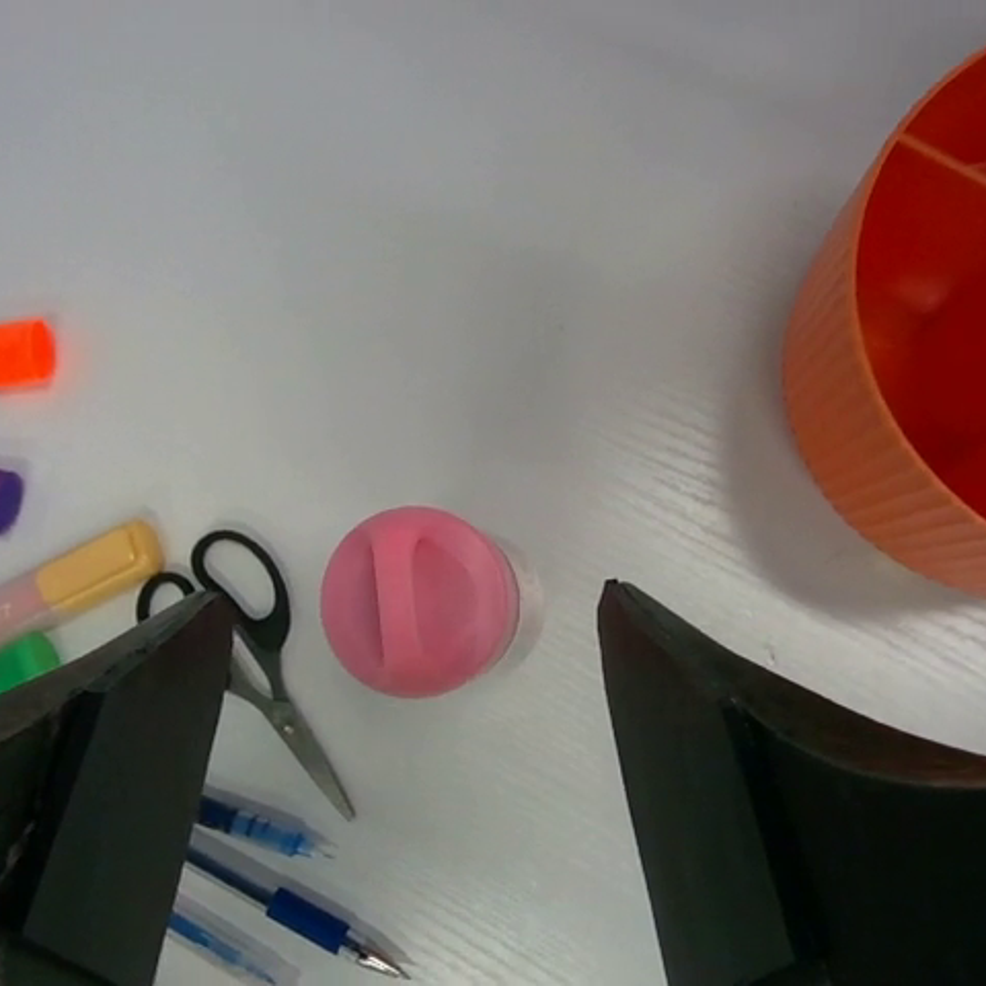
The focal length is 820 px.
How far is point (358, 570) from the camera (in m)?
0.173
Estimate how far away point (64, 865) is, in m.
0.086
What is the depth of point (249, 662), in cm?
30.4
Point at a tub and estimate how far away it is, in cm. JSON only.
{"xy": [931, 370], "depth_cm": 24.7}
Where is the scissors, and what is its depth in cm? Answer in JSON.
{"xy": [280, 711], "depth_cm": 29.8}
